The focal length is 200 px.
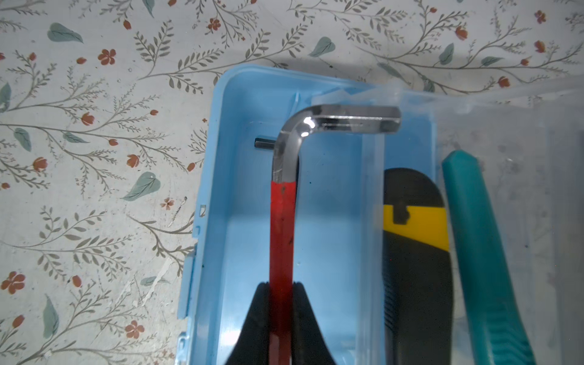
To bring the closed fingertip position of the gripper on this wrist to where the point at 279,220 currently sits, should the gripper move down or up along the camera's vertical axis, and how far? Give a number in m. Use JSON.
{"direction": "up", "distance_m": 0.035}

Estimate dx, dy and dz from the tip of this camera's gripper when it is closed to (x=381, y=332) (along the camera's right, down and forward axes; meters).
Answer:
(0.058, 0.033, 0.023)

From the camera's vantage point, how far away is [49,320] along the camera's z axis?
0.169 m

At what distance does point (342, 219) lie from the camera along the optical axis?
7.98 inches

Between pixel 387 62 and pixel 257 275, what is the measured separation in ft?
0.831

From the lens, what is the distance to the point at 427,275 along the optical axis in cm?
11.2

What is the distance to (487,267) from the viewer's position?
118 mm

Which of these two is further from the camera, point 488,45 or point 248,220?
point 488,45

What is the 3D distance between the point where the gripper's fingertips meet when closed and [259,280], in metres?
0.102

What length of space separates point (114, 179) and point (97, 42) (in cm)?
13.0

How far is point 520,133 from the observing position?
0.772 ft

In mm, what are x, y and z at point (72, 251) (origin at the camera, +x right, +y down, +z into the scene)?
(-181, 60, 177)

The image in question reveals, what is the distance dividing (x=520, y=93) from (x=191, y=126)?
377 millimetres

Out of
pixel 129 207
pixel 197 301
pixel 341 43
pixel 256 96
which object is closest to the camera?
pixel 197 301

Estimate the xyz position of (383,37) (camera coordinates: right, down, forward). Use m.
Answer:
(0.116, -0.150, 0.233)

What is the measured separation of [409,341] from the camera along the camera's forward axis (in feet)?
0.359

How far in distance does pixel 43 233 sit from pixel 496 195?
44.3 cm

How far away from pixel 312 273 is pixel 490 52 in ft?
1.053

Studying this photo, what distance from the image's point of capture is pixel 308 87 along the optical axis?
0.149 meters

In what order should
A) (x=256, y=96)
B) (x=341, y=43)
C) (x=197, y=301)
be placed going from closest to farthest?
1. (x=197, y=301)
2. (x=256, y=96)
3. (x=341, y=43)

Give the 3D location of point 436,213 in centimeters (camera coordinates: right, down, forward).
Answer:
(8.8, 1.9, 11.5)

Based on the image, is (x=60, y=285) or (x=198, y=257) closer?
(x=198, y=257)

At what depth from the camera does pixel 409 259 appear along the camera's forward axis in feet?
0.366

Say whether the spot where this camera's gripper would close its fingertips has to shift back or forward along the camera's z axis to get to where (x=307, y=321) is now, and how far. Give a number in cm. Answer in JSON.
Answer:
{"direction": "back", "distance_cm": 2.6}

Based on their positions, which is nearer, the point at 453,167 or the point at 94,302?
the point at 453,167

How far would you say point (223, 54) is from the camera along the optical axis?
0.694 feet

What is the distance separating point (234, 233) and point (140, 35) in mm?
208
